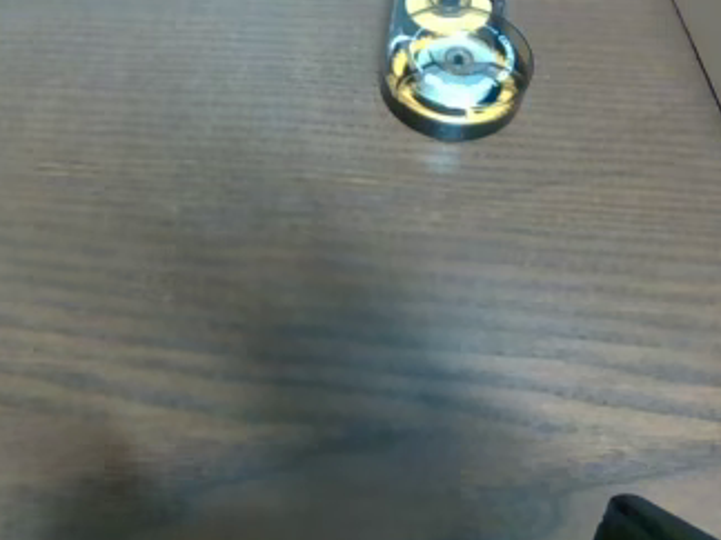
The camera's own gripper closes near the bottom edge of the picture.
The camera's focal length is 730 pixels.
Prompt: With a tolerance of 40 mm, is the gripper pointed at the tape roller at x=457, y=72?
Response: No.

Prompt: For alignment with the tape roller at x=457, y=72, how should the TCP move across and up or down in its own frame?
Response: Right 64 mm, up 30 mm.

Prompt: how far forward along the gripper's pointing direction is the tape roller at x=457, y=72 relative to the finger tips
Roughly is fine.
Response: 162 mm.

